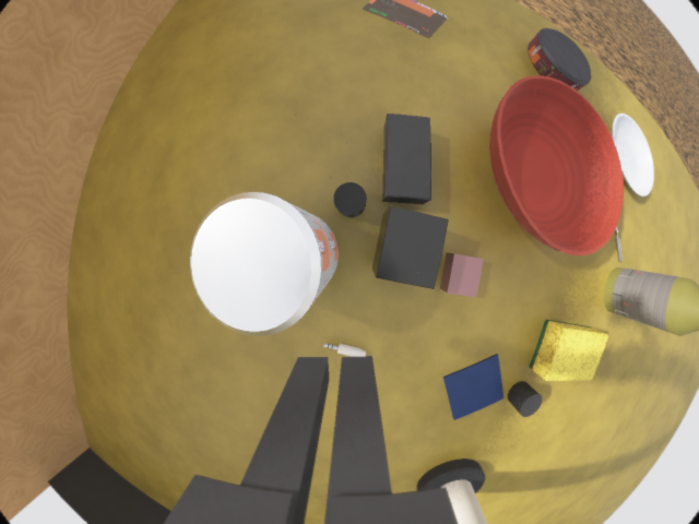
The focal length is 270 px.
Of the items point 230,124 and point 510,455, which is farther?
point 510,455

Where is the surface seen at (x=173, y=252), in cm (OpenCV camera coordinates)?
(-18.5, -1.0, 23.8)

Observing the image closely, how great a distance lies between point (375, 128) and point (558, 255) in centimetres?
22.9

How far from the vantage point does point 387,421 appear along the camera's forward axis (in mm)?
244

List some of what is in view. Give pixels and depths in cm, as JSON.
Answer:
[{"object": "cap", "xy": [350, 199], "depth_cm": 20.0}, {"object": "plug", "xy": [346, 349], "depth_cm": 22.9}, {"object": "tile", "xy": [474, 386], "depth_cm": 23.4}, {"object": "can", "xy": [261, 262], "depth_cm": 12.2}, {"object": "block", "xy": [410, 247], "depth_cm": 17.1}, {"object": "bowl", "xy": [556, 165], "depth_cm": 20.9}]

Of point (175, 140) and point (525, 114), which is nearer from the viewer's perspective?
point (525, 114)

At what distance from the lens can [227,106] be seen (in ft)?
0.730

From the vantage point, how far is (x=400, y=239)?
6.74 inches

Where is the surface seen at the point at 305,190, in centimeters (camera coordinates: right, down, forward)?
(-3.9, -6.3, 22.7)

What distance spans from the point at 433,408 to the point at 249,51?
0.434m

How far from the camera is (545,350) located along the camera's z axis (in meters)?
0.212

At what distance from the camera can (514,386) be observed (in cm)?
23.2

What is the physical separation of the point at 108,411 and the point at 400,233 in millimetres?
531

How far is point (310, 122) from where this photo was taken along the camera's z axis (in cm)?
22.2

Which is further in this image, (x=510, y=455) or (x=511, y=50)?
(x=510, y=455)

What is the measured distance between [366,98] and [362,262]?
0.505ft

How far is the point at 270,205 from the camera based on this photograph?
12.0cm

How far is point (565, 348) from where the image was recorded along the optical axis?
19.4 centimetres
